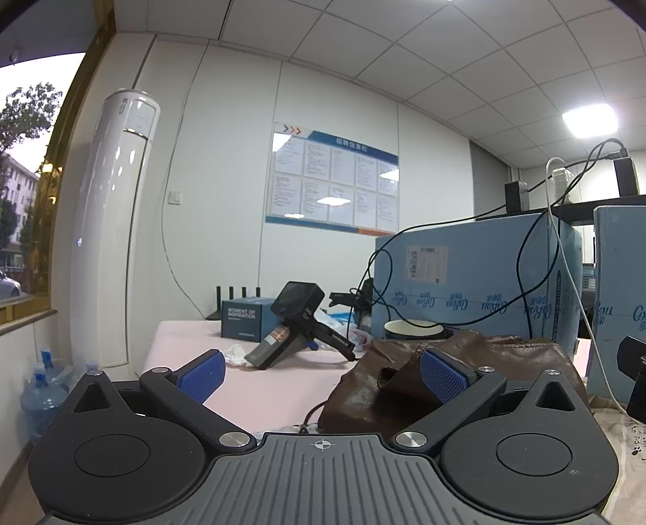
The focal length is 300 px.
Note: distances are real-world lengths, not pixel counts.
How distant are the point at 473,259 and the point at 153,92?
2.243 metres

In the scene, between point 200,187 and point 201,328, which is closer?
point 201,328

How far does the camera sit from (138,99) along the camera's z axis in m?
1.122

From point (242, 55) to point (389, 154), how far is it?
5.010 ft

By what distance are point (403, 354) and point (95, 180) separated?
58.76 inches

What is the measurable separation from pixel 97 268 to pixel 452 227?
1.403 metres

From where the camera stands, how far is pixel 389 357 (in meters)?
0.336

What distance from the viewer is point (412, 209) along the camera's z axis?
261.0 centimetres

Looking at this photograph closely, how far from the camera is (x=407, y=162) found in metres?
2.584

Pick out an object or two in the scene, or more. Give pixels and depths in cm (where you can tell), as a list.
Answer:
- pink table (263, 388): 41.2 cm
- brown leather garment (391, 397)

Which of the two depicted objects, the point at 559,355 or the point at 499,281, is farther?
the point at 499,281

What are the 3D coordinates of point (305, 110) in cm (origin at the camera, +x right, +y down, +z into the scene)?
(-16.0, -132.6, 212.0)

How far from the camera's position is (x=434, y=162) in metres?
2.743

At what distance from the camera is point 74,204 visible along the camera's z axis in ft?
4.465

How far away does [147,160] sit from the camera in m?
1.282

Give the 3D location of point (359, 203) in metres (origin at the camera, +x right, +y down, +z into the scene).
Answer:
(0.270, -0.593, 2.355)

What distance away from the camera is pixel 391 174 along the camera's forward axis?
8.179ft
